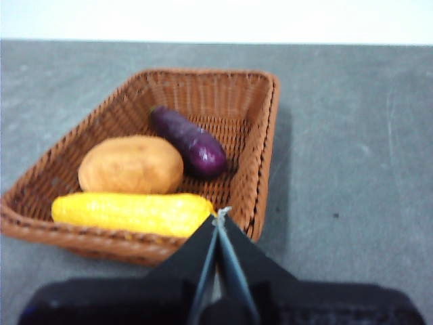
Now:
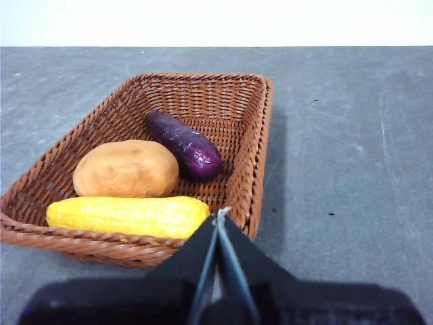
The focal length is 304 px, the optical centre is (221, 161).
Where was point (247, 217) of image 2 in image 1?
[252, 216]
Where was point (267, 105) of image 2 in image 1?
[273, 103]
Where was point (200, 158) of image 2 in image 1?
[205, 156]
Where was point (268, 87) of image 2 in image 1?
[274, 85]
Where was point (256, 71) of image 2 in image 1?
[261, 68]
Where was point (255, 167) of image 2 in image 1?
[260, 166]
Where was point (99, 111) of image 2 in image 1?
[104, 106]
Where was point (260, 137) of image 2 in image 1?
[266, 135]
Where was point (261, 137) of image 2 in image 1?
[267, 136]
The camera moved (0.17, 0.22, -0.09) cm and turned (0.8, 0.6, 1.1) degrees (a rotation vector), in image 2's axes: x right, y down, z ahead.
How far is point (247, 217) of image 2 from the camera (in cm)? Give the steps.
In image 1: (252, 216)
Lens distortion: small
Corrected for the turn = (252, 216) rotated by (-0.8, -0.6, -1.1) degrees = (250, 220)
Shift in x = 250 - 247 = 3 px, too small to triangulate
Depth ~ 20.1 cm
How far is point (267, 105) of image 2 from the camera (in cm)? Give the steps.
In image 1: (273, 103)
Lens distortion: small
Corrected for the turn = (273, 103) rotated by (-0.8, -0.6, -1.1) degrees = (269, 107)
Shift in x = 269 - 267 = 2 px, too small to triangulate
Depth ~ 32.8 cm
